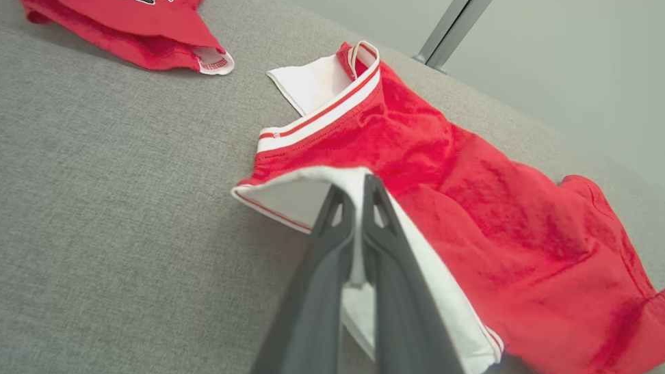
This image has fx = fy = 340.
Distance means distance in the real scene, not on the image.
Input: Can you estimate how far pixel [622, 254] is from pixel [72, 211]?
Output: 475 mm
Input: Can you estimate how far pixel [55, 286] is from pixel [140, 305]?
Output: 39 mm
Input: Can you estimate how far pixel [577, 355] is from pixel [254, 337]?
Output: 236 mm
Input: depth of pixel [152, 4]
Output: 257 mm
